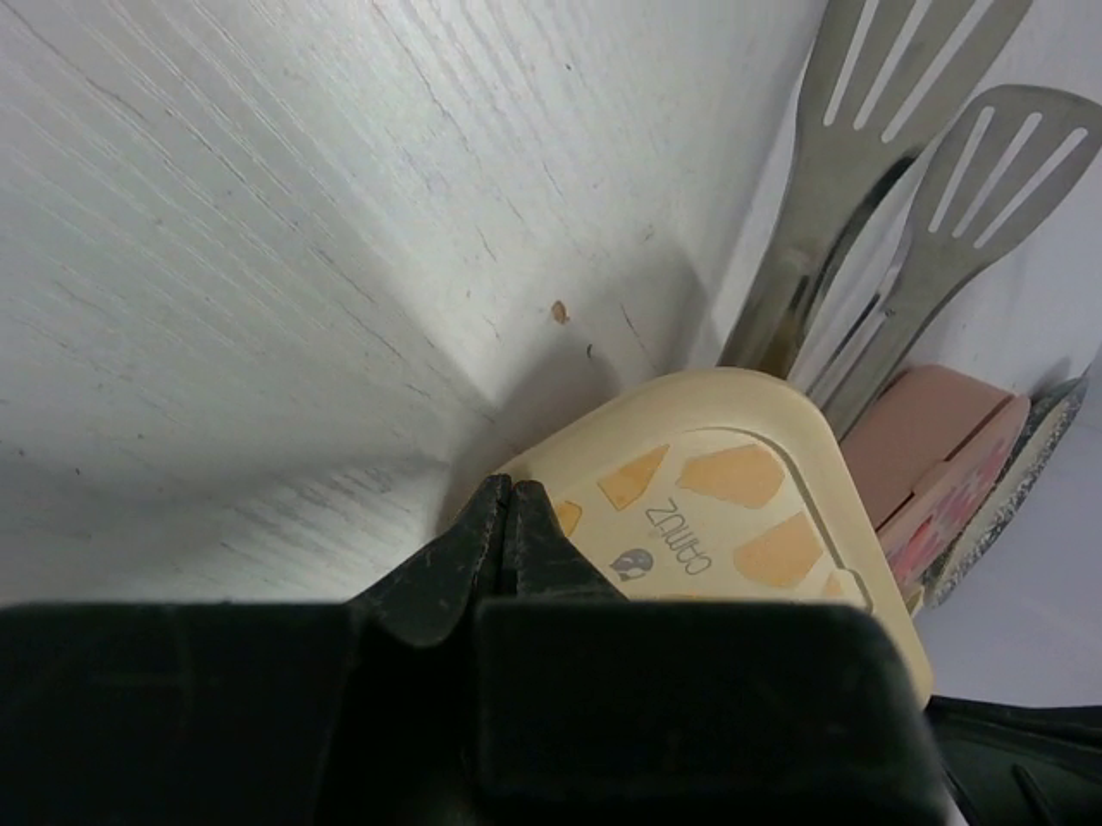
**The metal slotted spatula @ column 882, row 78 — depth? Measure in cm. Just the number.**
15.0

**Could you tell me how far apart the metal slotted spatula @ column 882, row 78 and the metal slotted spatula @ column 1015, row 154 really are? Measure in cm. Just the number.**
10.5

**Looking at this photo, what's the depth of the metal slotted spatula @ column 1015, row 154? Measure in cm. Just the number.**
21.9

